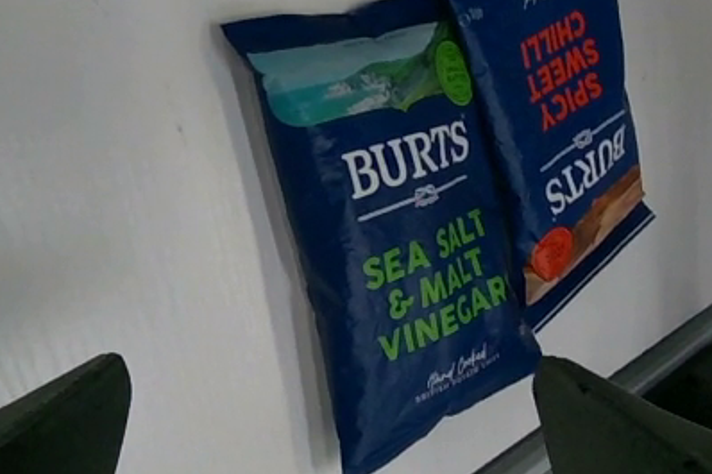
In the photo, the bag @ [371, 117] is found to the right of the gripper.
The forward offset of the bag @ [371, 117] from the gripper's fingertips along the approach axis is 0.150m.
